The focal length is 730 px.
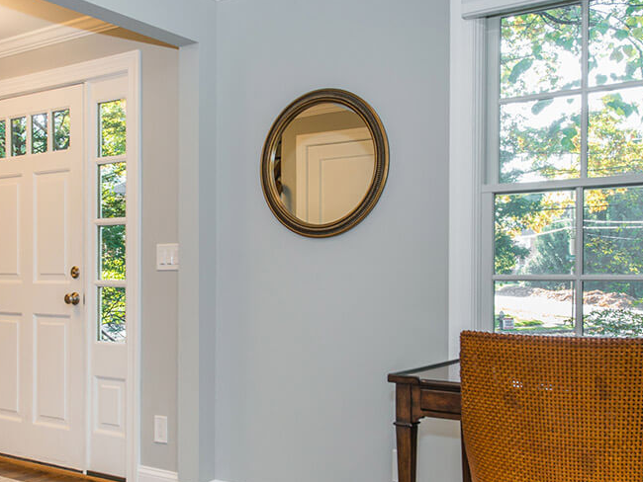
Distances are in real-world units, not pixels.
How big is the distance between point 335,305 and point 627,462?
1531mm

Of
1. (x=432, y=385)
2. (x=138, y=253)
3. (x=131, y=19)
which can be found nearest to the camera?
(x=432, y=385)

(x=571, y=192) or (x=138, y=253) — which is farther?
(x=138, y=253)

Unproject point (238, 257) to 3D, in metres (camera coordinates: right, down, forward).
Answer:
(-0.38, 0.08, 3.28)

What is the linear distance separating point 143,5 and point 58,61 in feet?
3.80

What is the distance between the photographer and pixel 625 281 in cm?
248

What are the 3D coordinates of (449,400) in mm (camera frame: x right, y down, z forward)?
(366, 459, 2082)

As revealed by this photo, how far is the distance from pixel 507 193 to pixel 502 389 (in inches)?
44.5

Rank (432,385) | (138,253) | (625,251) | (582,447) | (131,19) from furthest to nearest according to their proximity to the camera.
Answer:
(138,253)
(131,19)
(625,251)
(432,385)
(582,447)

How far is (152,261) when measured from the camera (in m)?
3.51

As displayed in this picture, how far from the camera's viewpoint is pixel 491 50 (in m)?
2.78

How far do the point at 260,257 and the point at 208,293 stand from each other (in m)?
0.30

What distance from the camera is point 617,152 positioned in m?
2.53

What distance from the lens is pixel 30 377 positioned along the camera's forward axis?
3960 mm

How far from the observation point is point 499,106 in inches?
109

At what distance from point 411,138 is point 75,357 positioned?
2.14 metres

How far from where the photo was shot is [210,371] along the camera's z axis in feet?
10.7

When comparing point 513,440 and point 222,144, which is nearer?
point 513,440

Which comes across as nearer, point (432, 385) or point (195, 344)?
point (432, 385)

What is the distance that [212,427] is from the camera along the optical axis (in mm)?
3278

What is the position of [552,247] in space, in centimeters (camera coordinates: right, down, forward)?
(81, 3, 261)

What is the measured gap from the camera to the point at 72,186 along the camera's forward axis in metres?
3.82

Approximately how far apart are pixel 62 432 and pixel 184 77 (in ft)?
6.57
